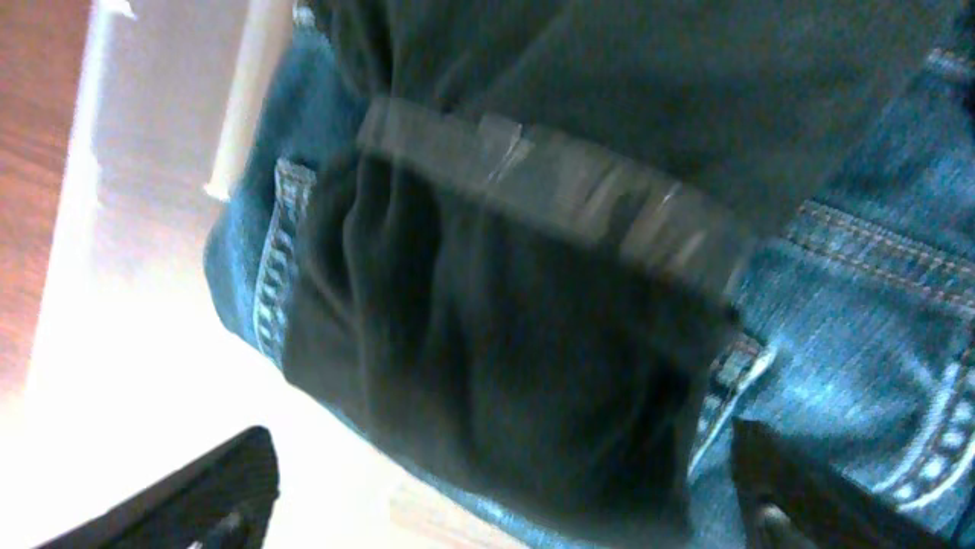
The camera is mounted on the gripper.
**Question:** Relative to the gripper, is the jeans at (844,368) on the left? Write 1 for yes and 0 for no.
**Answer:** 0

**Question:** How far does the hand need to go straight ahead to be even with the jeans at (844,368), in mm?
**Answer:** Around 23 mm

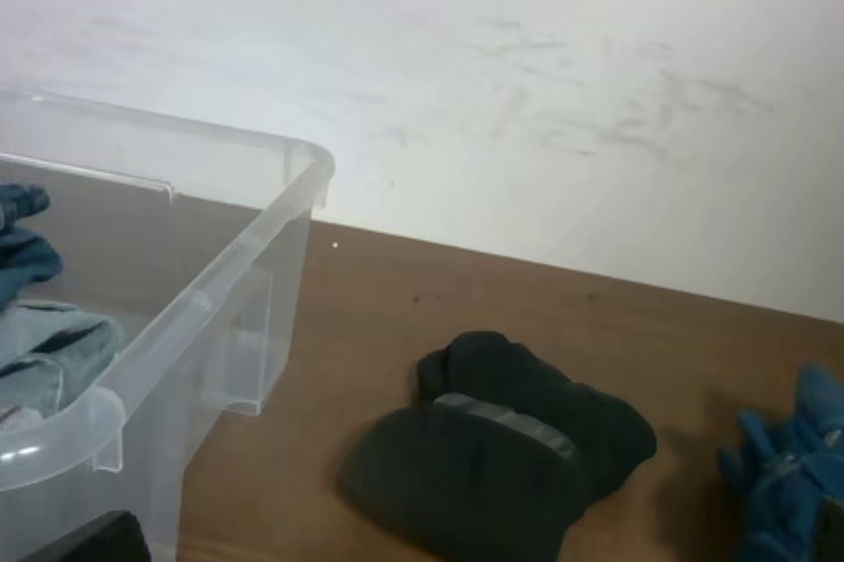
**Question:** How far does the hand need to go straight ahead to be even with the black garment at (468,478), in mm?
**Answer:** Around 168 mm

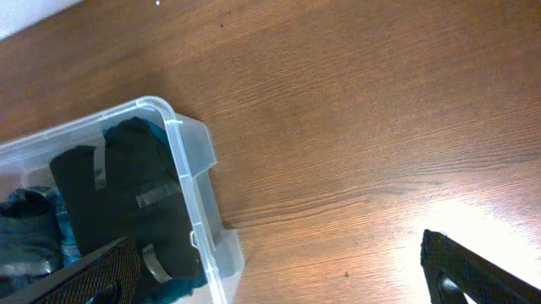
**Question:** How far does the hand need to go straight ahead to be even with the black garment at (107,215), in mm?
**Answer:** Around 159 mm

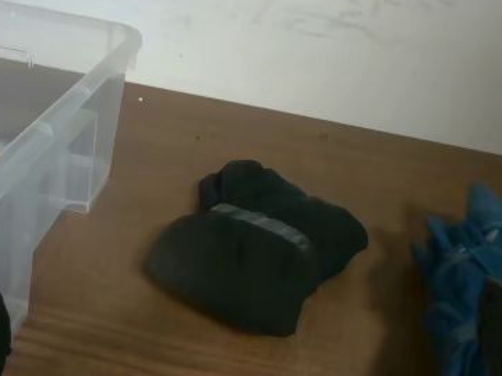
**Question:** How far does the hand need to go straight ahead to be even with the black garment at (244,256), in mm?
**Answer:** Around 171 mm

